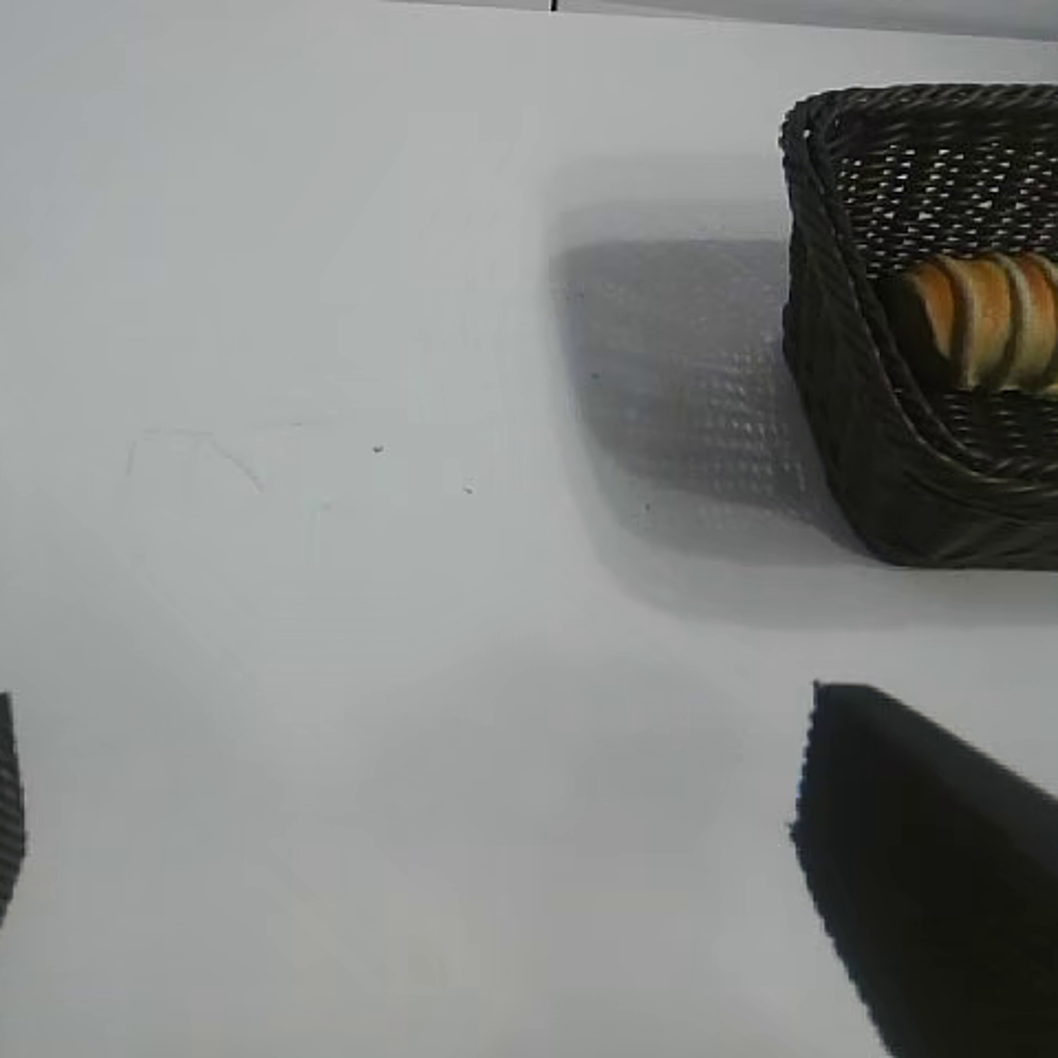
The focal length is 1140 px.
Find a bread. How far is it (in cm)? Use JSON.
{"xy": [1010, 320], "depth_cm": 49.2}
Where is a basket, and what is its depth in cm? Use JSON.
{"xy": [849, 422], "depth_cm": 44.5}
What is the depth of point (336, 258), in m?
0.558
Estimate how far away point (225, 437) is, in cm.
49.1
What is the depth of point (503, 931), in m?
0.369
